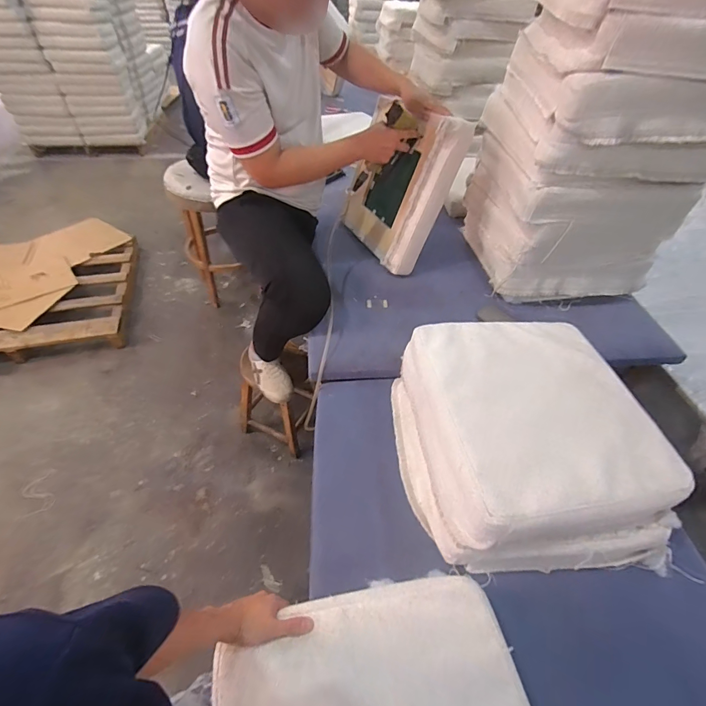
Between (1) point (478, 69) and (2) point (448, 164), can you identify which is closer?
(2) point (448, 164)

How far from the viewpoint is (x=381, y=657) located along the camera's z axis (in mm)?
541

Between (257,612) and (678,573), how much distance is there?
2.485ft

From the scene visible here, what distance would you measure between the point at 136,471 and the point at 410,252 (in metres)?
1.329

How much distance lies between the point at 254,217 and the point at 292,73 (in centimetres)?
38.2

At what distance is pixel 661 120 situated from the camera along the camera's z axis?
0.788 meters

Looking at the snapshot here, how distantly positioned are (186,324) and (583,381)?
1937 mm

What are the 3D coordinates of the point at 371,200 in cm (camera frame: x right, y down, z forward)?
(6.4, -53.1, 130.7)

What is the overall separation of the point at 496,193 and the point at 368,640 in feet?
3.695

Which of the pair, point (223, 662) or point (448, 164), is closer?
point (223, 662)

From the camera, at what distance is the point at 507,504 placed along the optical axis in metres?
0.610

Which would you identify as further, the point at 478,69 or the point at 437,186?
the point at 478,69

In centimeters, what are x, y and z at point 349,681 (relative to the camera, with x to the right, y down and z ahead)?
(-0.5, 45.9, 52.4)

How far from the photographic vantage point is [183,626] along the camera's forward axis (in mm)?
497

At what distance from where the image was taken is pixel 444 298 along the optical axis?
1173mm

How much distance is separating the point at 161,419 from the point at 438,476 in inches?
54.49

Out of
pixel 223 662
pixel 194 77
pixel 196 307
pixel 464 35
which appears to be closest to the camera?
pixel 223 662

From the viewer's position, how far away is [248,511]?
1410 millimetres

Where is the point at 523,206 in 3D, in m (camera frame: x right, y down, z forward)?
(0.431, -0.370, 0.951)

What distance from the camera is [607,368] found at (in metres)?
0.819

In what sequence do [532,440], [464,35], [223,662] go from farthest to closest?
1. [464,35]
2. [532,440]
3. [223,662]

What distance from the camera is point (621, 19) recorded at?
690mm

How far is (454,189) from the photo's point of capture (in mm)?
1471
